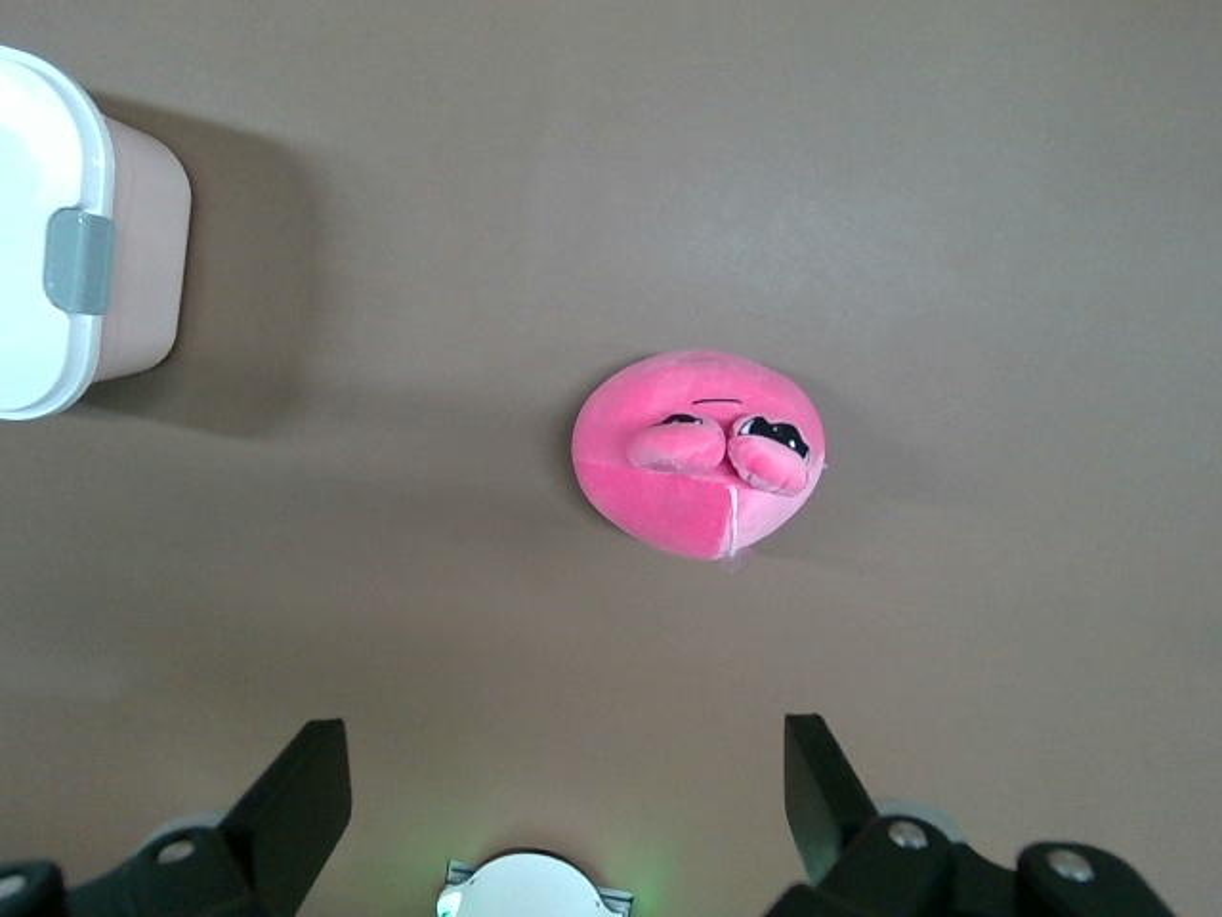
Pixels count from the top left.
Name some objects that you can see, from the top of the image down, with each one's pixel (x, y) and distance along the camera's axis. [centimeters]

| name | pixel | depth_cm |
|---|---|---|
| white plastic container | [94, 209] | 50.2 |
| pink plush toy | [705, 455] | 44.4 |

